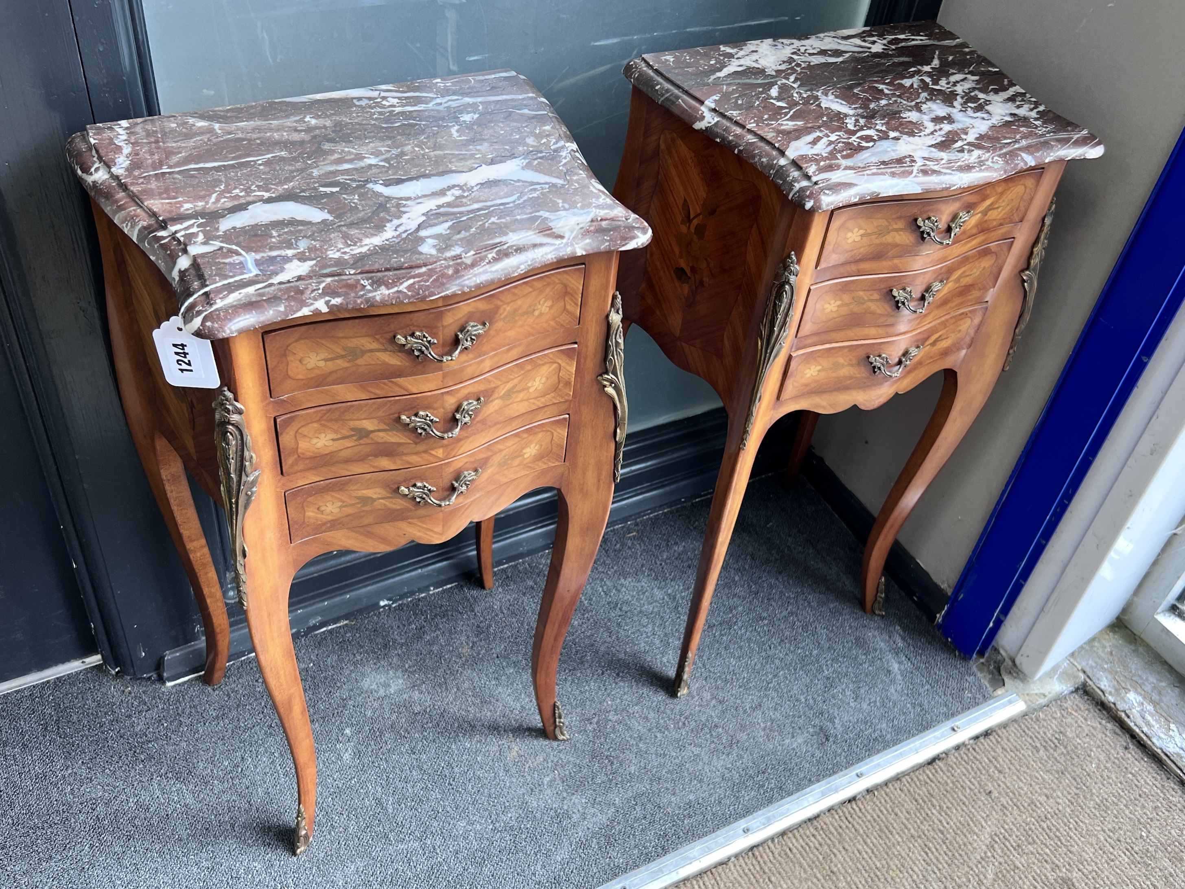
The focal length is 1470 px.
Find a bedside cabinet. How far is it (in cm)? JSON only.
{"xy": [365, 338], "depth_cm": 130.0}
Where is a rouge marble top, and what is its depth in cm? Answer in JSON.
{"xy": [352, 199], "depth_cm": 133.6}
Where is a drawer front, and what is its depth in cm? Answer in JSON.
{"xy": [422, 334], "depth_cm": 130.9}
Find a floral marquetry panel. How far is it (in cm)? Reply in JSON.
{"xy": [705, 251], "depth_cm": 160.5}
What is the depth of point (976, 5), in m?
1.794
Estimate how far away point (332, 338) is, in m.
1.289
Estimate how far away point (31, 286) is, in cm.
148.3
